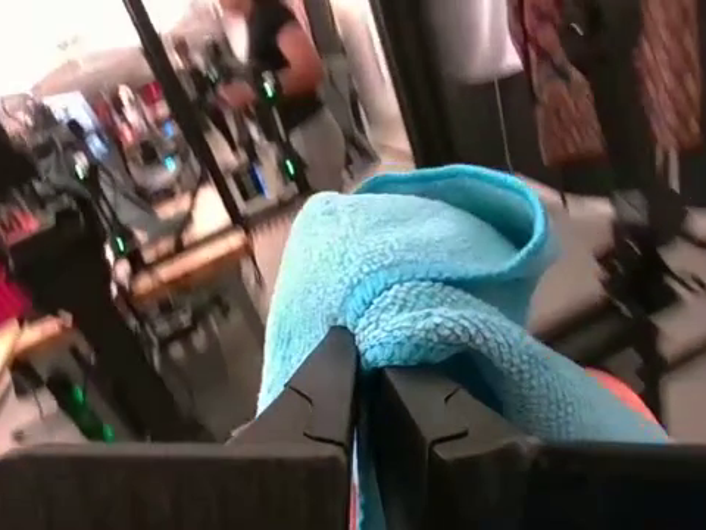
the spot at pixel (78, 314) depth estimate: 41.5 cm
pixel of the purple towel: no purple towel visible
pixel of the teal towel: (391, 337)
